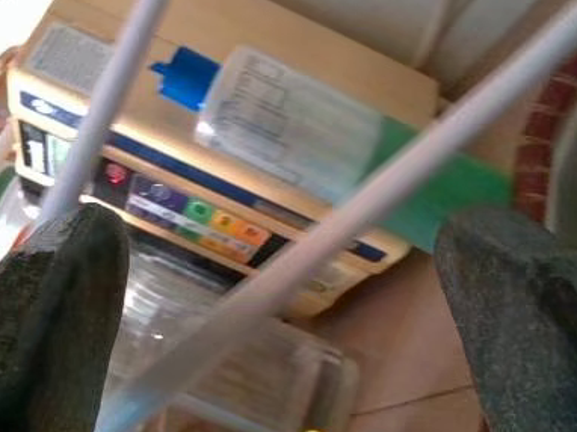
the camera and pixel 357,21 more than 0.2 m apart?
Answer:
yes
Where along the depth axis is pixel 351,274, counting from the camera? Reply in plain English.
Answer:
I'd say 0.418 m.
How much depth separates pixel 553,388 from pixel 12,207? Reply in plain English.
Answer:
About 0.541 m.
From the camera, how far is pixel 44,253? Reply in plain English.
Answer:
The depth is 0.074 m.
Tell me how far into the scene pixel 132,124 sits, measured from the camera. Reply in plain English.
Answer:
It's roughly 0.349 m from the lens.
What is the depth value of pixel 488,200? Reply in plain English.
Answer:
It's about 0.330 m away.
